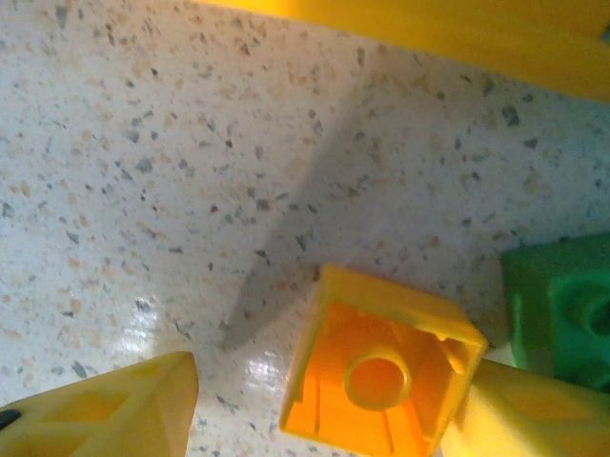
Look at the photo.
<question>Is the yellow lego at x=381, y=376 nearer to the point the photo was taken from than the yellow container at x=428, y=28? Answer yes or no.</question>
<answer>no</answer>
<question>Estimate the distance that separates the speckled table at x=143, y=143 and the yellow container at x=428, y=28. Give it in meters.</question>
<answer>about 0.065m</answer>
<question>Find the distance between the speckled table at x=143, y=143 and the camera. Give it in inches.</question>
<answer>about 3.4in</answer>
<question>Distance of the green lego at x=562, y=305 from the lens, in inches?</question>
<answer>about 2.8in</answer>
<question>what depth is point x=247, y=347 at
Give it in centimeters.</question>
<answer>about 9.6cm</answer>
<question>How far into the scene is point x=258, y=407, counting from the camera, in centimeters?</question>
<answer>about 9.9cm</answer>
